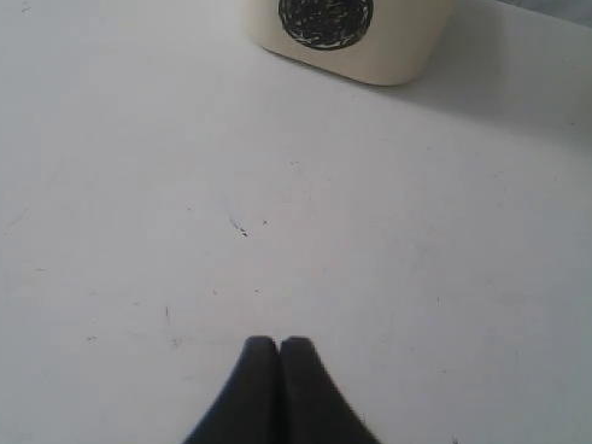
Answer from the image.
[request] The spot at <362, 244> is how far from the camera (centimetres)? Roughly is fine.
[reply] 34 cm
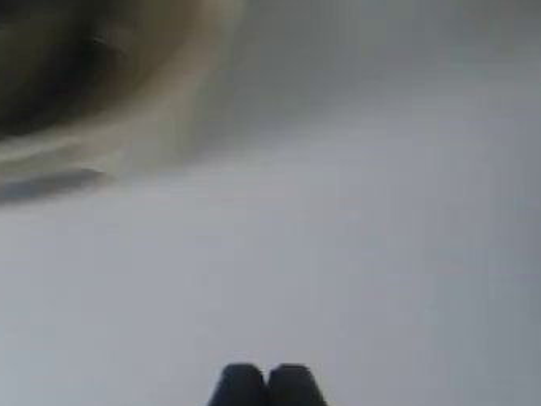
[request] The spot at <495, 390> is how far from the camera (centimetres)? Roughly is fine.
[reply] 40 cm
